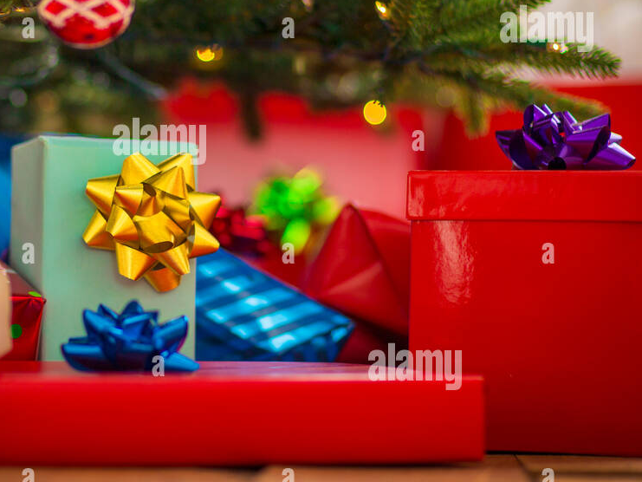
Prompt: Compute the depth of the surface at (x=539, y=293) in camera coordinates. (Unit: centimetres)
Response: 78.9 cm.

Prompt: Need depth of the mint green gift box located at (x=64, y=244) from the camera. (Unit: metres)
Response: 0.832 m.

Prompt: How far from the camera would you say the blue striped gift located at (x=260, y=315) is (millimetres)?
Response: 904 mm.

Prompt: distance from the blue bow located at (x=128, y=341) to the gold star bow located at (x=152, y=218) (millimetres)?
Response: 83 mm.

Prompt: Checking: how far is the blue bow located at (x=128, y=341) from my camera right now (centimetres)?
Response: 76.4 cm.

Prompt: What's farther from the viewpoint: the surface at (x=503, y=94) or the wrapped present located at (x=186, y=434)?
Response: The surface at (x=503, y=94).

